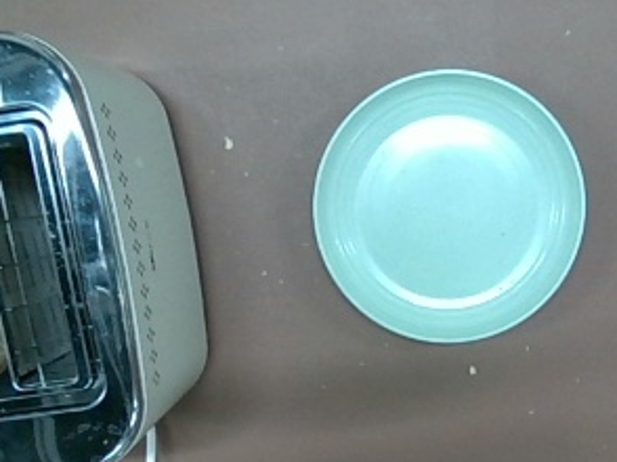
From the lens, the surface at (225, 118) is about 63 centimetres away.
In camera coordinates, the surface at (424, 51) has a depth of 61 centimetres.
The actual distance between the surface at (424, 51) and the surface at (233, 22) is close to 14 centimetres.
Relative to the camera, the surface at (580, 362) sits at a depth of 61 centimetres.
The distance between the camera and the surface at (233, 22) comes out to 63 centimetres.
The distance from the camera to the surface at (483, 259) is 61 centimetres.
